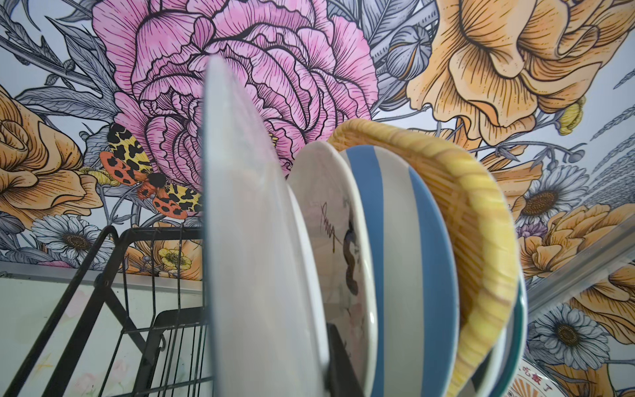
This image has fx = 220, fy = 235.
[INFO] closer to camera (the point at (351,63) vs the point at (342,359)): The point at (342,359).
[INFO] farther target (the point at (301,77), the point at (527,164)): The point at (527,164).
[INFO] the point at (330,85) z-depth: 27.2 cm.
